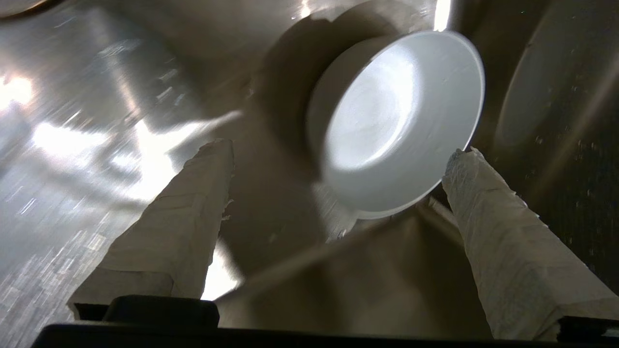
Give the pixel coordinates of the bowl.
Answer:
[401, 121]

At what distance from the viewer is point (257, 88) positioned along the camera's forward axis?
0.650 feet
